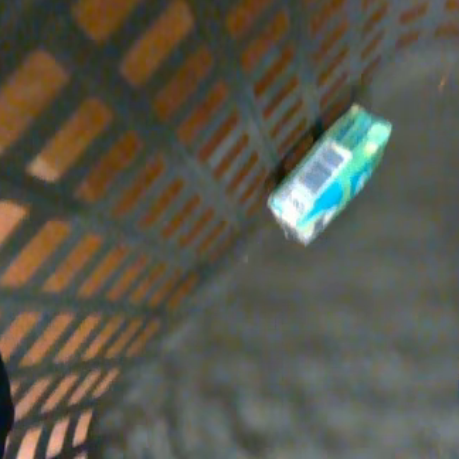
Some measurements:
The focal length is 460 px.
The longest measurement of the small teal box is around eight centimetres.
